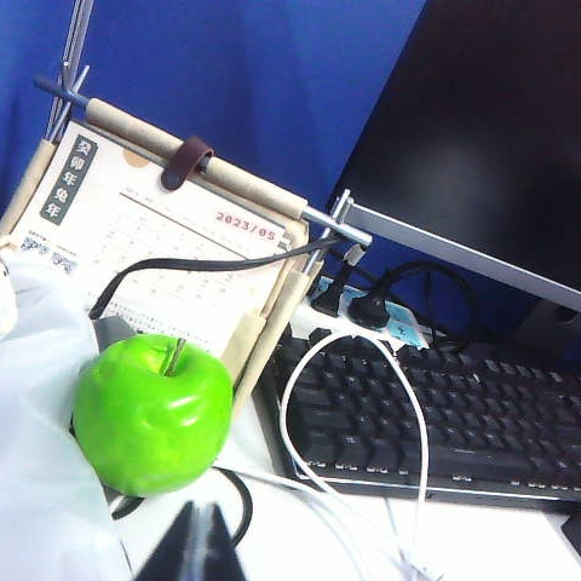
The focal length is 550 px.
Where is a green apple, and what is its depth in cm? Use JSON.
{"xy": [151, 414], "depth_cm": 25.6}
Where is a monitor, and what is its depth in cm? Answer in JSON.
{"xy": [490, 162], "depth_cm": 40.0}
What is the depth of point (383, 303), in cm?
50.5
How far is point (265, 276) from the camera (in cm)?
35.5
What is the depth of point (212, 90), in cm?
51.3
